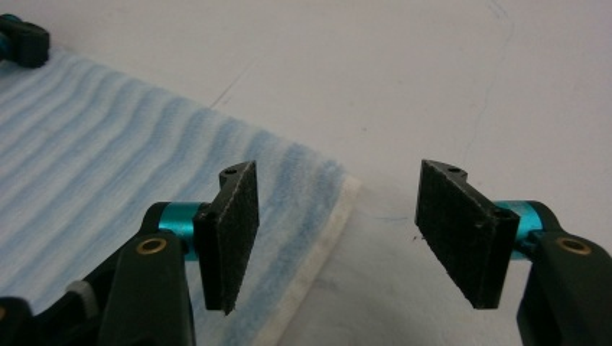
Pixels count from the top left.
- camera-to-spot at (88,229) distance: 5.8 in.
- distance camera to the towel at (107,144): 6.9 in.
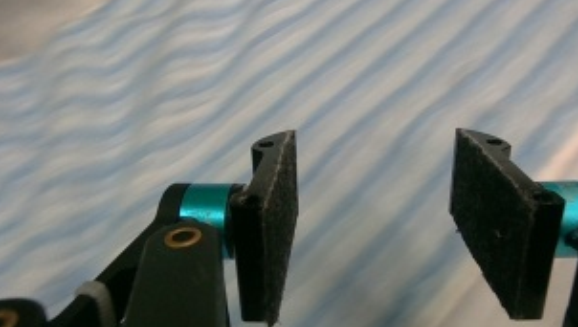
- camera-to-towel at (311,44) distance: 7.9 in.
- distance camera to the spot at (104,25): 9.7 in.
